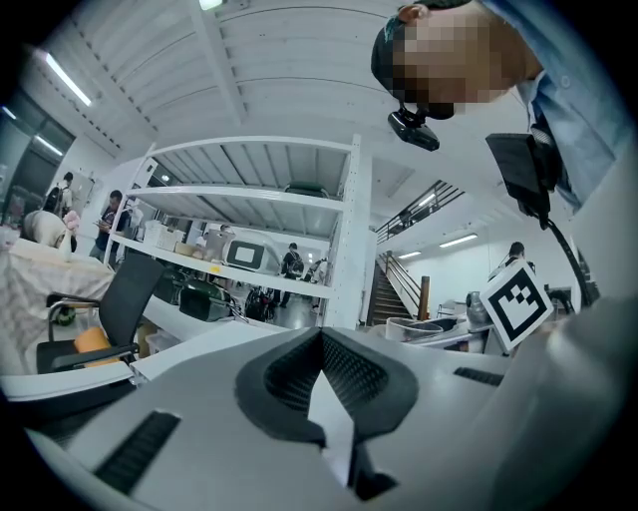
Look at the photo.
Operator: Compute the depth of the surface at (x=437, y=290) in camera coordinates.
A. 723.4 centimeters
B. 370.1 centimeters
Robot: B
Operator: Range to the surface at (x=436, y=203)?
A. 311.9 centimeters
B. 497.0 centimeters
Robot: A
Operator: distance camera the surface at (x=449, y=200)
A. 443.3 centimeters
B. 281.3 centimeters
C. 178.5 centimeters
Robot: B
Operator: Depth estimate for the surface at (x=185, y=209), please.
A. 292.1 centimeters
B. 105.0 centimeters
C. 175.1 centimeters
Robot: B
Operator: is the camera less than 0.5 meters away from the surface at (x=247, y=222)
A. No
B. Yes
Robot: A
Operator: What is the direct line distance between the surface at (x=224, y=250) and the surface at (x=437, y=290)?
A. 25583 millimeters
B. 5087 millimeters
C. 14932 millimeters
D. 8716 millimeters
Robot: B
